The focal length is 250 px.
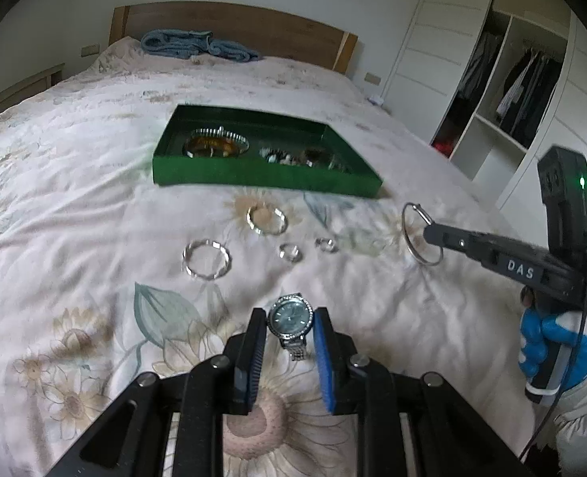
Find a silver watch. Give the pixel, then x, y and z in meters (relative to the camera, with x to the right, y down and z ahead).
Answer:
(291, 325), at (-0.001, 0.040, 0.109)

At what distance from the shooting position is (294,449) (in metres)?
0.105

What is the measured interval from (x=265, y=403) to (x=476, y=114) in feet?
6.323

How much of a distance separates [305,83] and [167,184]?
1226 mm

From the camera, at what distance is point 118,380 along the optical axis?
10.6cm

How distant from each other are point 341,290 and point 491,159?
2149 mm

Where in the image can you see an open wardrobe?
[505,87]

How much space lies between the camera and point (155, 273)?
0.168 meters

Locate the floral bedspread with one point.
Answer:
(73, 220)

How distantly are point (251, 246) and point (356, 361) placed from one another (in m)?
0.155

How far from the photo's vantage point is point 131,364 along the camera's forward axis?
117 mm

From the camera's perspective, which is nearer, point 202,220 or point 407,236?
point 202,220

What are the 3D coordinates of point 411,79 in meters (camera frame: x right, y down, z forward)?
(1.005, -1.371, 1.608)

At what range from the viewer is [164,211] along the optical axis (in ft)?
0.701

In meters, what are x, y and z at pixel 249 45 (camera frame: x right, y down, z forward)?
(-0.308, -1.373, 1.334)

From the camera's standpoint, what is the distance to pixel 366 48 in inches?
62.47

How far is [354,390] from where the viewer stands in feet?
0.214

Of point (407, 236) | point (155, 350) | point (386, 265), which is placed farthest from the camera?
point (407, 236)

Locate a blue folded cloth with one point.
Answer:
(197, 44)

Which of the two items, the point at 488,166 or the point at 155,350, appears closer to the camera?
the point at 155,350

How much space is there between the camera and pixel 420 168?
0.559m

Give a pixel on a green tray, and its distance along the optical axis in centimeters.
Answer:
(262, 174), 27.4 centimeters
